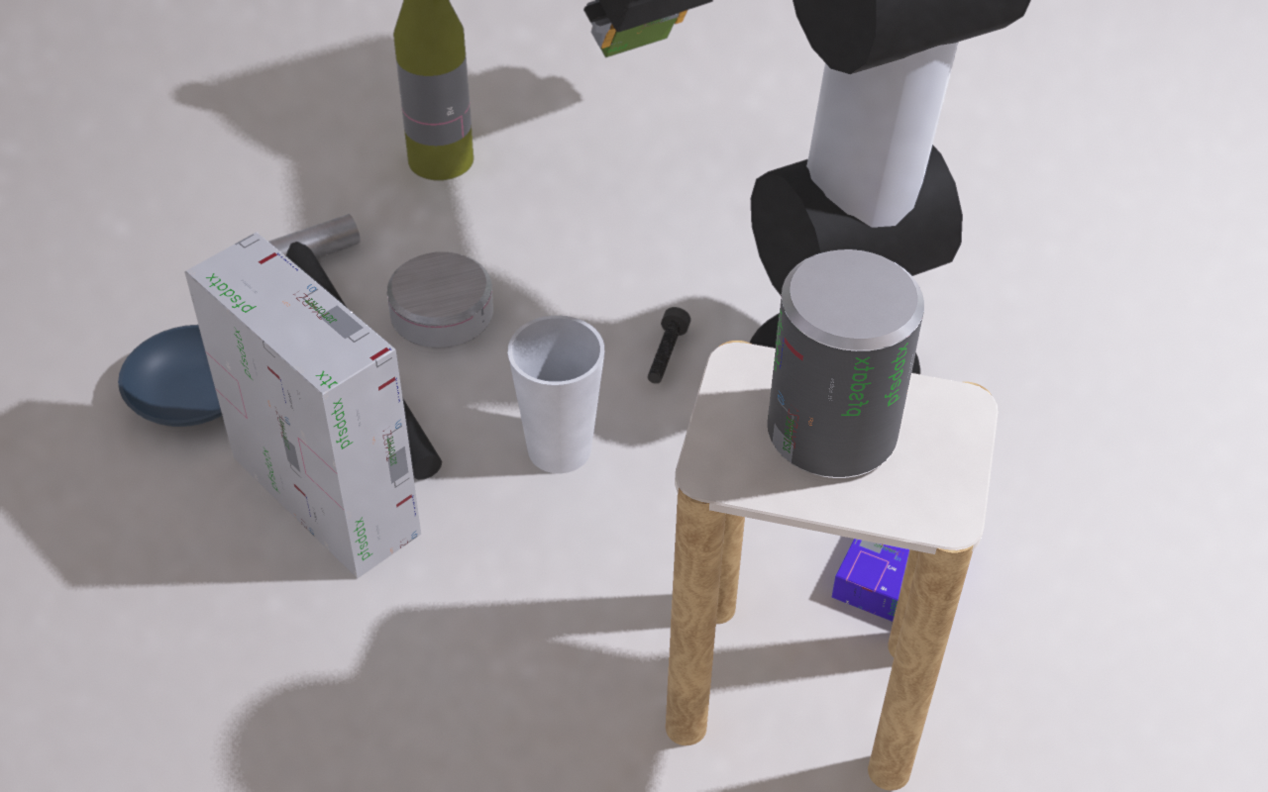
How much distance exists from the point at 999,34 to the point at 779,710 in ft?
2.695

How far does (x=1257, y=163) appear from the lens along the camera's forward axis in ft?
4.892

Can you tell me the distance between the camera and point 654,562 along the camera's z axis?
46.41 inches

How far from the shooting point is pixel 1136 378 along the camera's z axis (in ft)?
4.291

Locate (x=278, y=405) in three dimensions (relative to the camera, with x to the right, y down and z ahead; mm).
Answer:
(-239, 6, 1093)

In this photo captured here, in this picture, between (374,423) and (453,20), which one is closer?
(374,423)

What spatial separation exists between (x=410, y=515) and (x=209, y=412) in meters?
0.209

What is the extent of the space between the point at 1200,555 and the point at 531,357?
51.2 cm

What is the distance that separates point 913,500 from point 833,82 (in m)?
0.300

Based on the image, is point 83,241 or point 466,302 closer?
point 466,302

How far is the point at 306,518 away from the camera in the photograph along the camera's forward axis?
118.0cm

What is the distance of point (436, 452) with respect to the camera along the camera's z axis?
1.220m

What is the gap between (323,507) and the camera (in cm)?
113.7

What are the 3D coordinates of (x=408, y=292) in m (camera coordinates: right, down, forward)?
(-0.182, -0.084, 1.314)

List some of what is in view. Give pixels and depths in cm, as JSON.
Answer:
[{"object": "can", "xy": [843, 361], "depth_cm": 82.6}]

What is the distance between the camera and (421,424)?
1.266 metres

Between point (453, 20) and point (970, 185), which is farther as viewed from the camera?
point (970, 185)

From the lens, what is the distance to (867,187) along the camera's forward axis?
1.081 m
